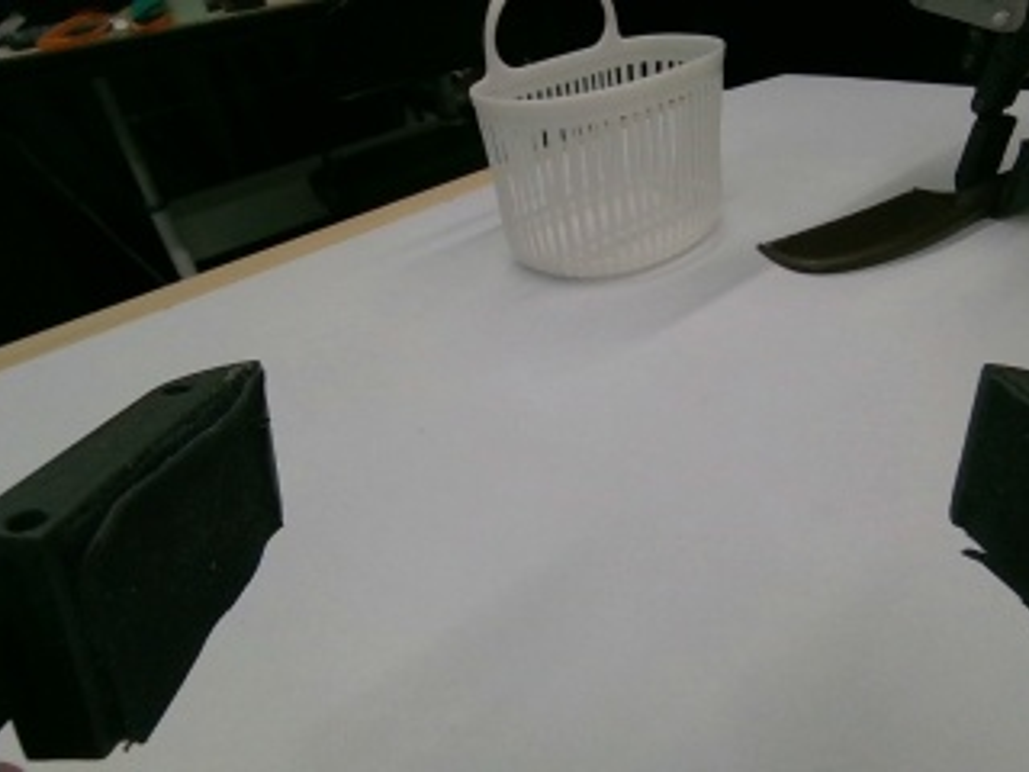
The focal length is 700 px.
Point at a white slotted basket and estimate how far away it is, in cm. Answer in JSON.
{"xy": [602, 120], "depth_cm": 31.7}
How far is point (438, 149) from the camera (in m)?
1.385
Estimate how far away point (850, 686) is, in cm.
17.0
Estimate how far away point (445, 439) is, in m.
0.274
